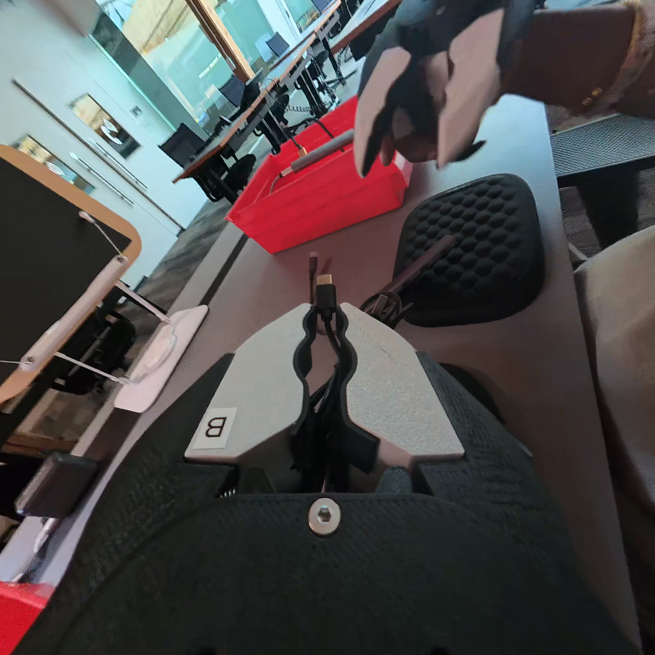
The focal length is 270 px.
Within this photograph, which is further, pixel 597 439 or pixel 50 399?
pixel 50 399

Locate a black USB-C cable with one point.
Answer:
(326, 295)

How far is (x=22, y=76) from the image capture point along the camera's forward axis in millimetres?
3392

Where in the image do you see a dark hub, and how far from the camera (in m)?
[425, 264], 0.252 m

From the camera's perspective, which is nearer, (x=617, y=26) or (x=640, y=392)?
(x=640, y=392)

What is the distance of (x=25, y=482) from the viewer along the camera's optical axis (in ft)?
4.744

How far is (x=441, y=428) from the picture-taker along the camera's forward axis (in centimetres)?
6.9

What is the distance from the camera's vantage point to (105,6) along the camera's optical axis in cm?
366.9

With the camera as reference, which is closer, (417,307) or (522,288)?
(522,288)

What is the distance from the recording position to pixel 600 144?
1.064ft

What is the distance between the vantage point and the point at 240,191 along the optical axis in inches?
127.19

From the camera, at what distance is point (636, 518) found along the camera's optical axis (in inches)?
5.76

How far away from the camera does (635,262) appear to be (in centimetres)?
18.9

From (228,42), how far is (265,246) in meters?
4.783

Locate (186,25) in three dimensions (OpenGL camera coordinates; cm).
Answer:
(-225.8, 483.6, -439.9)

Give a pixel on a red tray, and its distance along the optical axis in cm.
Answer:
(319,216), 42.0 cm

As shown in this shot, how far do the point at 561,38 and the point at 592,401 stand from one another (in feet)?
0.900

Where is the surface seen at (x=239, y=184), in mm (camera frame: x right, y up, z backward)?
(-879, 1429, -2751)

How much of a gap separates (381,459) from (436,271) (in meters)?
0.229

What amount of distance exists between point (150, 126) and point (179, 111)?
1.760 ft
